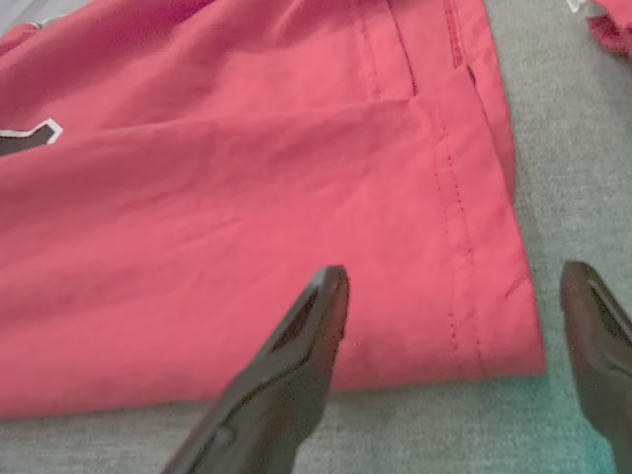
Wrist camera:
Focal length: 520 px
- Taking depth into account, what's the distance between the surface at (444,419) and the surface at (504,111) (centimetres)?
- 9 cm.
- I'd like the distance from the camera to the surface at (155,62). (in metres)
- 0.22 m.
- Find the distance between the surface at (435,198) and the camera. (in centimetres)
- 13 cm.
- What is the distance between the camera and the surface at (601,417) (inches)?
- 3 in.
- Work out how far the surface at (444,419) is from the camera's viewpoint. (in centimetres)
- 11 cm.
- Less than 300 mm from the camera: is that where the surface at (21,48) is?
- Yes.
